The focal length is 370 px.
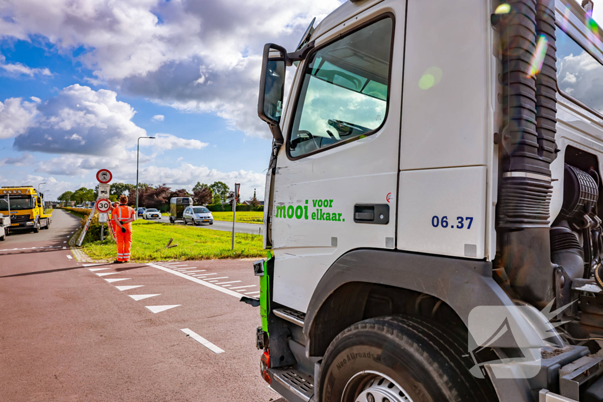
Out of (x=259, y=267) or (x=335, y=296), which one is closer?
(x=335, y=296)

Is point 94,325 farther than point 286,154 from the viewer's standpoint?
Yes

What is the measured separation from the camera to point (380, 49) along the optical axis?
2.15 metres

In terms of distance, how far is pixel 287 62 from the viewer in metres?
2.64

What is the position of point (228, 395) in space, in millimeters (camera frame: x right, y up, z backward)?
(-610, -1629, -3143)

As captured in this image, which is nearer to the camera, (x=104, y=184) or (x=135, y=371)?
(x=135, y=371)

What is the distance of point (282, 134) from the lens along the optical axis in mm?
2717

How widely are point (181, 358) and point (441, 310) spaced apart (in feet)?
9.89

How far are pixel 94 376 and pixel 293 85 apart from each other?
3176 millimetres

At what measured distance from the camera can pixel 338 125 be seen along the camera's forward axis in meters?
2.36

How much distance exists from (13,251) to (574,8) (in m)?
16.1

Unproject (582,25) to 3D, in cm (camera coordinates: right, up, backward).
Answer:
(167, 105, -223)

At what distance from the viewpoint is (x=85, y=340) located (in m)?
4.39

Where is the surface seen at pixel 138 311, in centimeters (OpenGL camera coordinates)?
(-244, -166, -562)

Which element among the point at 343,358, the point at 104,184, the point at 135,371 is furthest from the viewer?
the point at 104,184

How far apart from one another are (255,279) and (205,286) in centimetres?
120

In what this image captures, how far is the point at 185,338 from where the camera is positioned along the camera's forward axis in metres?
4.48

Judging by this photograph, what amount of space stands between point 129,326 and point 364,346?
13.5 ft

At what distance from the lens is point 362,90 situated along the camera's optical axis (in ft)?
7.61

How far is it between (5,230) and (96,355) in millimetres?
22350

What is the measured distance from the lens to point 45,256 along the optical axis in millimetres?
11500

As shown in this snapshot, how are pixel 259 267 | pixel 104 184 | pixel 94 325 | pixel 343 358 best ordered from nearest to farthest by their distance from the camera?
pixel 343 358
pixel 259 267
pixel 94 325
pixel 104 184

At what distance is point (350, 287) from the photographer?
2107 millimetres
